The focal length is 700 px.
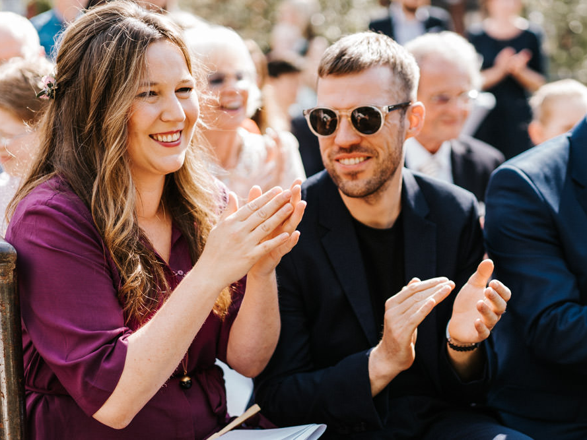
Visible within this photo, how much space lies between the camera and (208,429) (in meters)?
2.31

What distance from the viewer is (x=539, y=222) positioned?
266 centimetres

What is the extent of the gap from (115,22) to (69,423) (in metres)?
1.25

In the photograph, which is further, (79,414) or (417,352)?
(417,352)

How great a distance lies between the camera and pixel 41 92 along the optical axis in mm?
2391

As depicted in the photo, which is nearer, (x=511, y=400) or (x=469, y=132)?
(x=511, y=400)

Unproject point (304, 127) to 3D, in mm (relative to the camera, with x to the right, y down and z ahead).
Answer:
(88, -722, 5492)

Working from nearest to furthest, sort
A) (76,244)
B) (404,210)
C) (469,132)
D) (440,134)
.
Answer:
1. (76,244)
2. (404,210)
3. (440,134)
4. (469,132)

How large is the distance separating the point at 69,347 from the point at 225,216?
0.65 m

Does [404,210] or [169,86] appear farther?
[404,210]

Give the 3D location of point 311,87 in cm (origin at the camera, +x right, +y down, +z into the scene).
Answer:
(26, -190, 1008)

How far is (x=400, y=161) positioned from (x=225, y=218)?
1074 millimetres

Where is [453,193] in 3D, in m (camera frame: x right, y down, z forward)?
(0.66, -0.11, 2.91)

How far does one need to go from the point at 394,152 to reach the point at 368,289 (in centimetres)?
57

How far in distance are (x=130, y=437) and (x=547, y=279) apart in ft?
5.11

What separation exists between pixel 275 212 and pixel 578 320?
121 centimetres

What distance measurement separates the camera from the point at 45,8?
10592 millimetres

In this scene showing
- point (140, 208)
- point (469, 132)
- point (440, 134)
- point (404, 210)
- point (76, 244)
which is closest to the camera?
point (76, 244)

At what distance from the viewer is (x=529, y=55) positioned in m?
6.75

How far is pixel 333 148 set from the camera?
2.75 m

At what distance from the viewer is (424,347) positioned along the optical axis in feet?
8.80

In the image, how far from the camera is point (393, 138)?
9.27ft

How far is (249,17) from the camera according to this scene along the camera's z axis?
1240 centimetres
